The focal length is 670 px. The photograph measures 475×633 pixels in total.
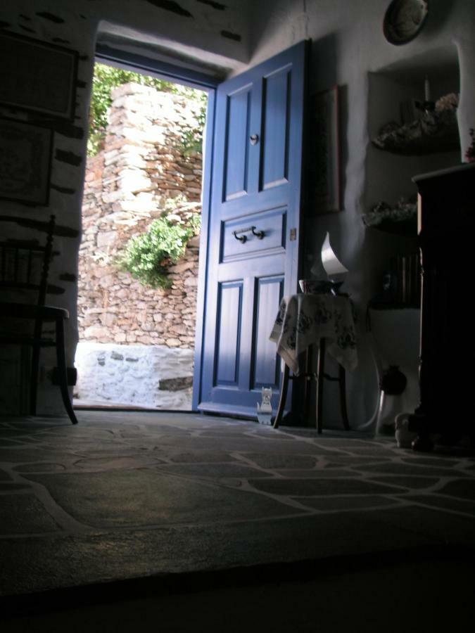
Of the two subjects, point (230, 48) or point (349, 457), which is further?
point (230, 48)

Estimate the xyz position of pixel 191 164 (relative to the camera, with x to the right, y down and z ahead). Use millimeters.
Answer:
(-593, -1945, 8492)

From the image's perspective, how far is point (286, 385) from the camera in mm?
3545

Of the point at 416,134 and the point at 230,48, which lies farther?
the point at 230,48

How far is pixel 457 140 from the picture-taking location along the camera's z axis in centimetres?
372

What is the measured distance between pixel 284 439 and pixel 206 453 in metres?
0.79

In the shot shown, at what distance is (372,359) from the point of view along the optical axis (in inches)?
145

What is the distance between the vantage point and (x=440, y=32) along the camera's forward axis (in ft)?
11.3

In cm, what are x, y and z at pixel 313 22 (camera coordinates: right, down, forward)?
(49, -189, 429)

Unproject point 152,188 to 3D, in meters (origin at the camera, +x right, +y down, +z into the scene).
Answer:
(-1.07, -1.61, 8.36)

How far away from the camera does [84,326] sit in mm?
8242

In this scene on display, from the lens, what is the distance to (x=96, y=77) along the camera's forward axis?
910 centimetres

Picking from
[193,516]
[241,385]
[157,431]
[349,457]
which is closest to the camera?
[193,516]

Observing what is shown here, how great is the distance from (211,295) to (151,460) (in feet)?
8.68

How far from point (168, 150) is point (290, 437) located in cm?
607

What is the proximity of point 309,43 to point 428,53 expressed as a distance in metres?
0.80

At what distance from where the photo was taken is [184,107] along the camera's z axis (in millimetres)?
8625

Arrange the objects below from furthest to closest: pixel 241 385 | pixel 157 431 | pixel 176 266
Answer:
pixel 176 266 > pixel 241 385 > pixel 157 431

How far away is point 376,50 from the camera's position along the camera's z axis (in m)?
3.83

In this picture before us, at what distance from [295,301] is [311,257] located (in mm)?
659

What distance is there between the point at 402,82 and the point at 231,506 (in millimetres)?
3361

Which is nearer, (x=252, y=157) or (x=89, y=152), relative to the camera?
(x=252, y=157)

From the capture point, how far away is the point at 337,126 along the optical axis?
3.97 metres
